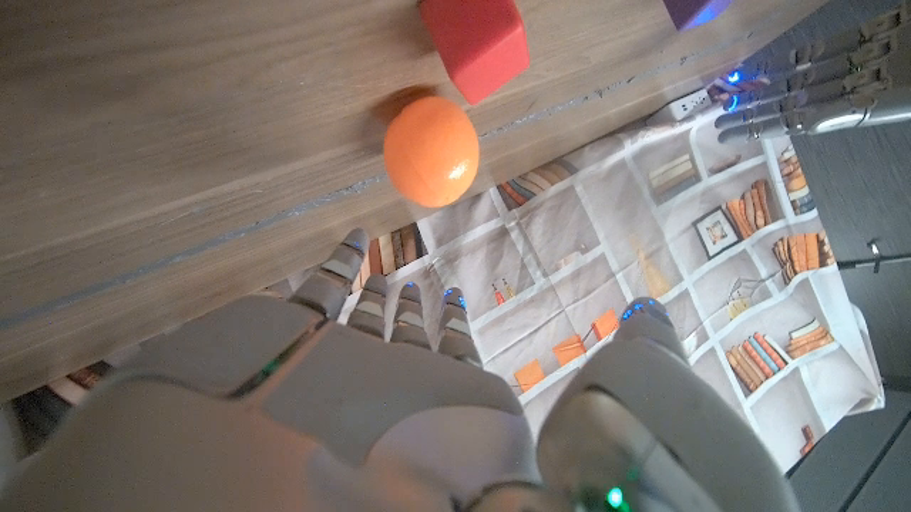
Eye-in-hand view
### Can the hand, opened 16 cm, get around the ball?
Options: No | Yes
Yes

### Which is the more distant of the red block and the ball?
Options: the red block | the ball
the ball

